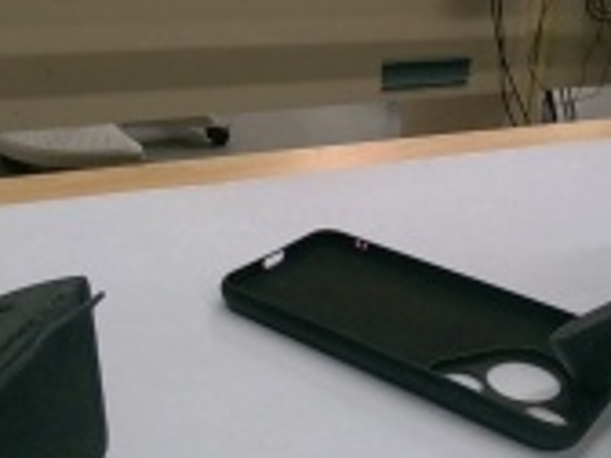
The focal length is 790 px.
the point at column 34, row 423 observed depth: 0.08 metres
greater camera distance (the point at column 369, row 63, the point at column 540, row 336): The point at column 369, row 63
spatial distance the point at column 34, row 423 to the point at column 365, row 49: 1.59 metres
nearer item, the point at column 365, row 49 vs the point at column 67, row 267: The point at column 67, row 267
dist the point at column 67, row 267 to the point at column 172, row 296: 0.06 metres
lens-to-point at column 60, row 416 distance: 0.08 metres
3D dist the point at column 369, row 63 to the point at column 540, row 336: 1.37 metres
